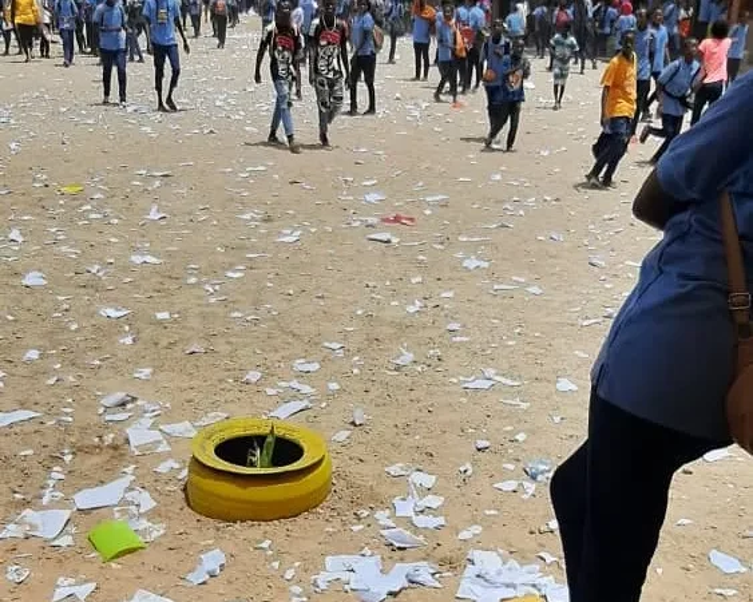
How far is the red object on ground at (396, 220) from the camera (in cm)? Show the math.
Edge pixels: (381, 217), (415, 221)
Real span ≈ 29.1 cm
Span in pixels = √((415 - 381)² + (221 - 217)²) = 34 px
Focal length ≈ 1020 px
Depth = focal length · real span / span in pixels = 1020 · 29.1 / 34 = 873.0 cm
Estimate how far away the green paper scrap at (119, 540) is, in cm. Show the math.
Edge pixels: (92, 546), (134, 530)
Real span ≈ 15.8 cm
Span in pixels = √((134 - 92)² + (546 - 530)²) = 45 px
Depth = focal length · real span / span in pixels = 1020 · 15.8 / 45 = 358.1 cm
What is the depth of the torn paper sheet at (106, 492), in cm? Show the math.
Edge pixels: (73, 498), (133, 478)
Real span ≈ 24.5 cm
Span in pixels = √((133 - 73)² + (498 - 478)²) = 63 px
Depth = focal length · real span / span in pixels = 1020 · 24.5 / 63 = 396.7 cm
